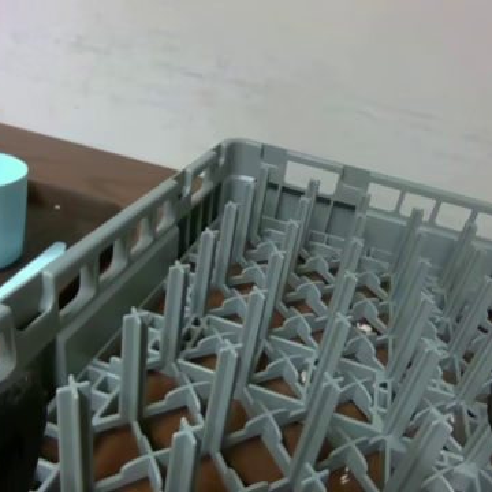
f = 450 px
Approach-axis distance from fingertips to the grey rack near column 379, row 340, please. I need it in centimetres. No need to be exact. 23
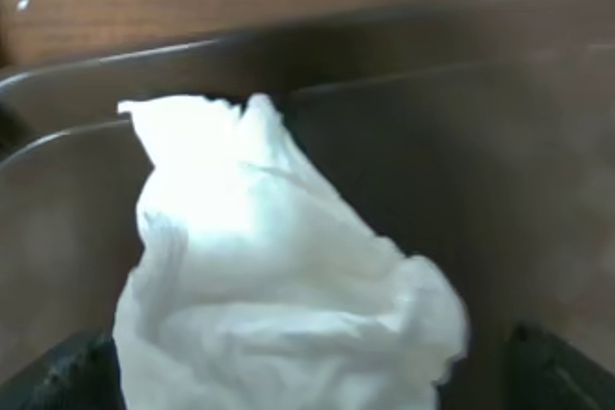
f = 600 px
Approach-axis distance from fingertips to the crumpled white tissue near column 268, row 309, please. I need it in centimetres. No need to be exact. 2
